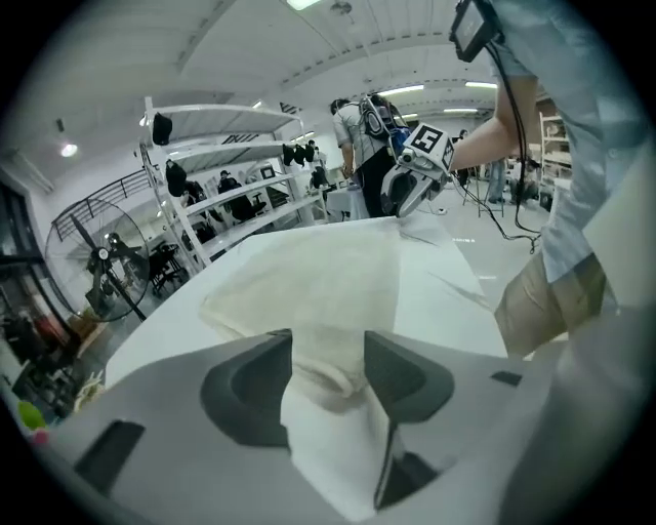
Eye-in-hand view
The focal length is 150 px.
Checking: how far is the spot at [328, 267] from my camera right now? 26.9 cm
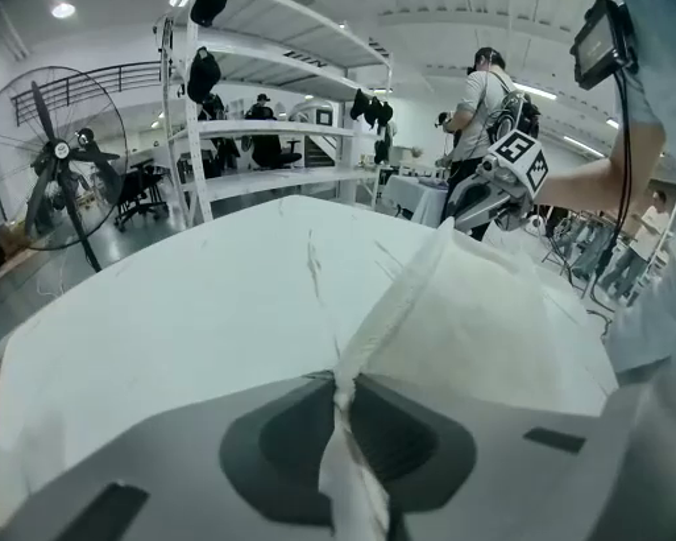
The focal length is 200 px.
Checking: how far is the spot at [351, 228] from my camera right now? 36.1 cm
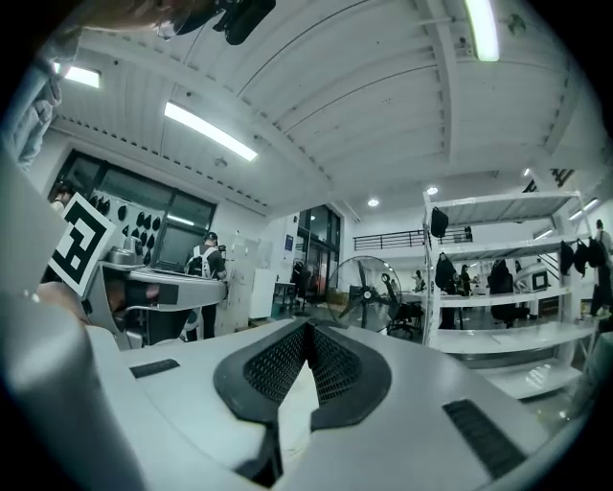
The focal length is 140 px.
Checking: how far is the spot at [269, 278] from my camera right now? 306.0 cm
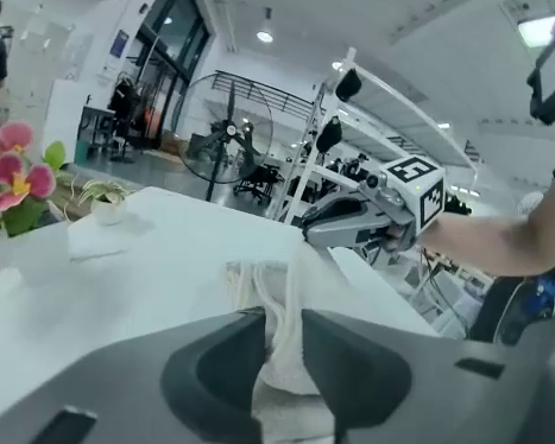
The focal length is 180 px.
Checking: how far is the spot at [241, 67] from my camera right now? 550.9 cm
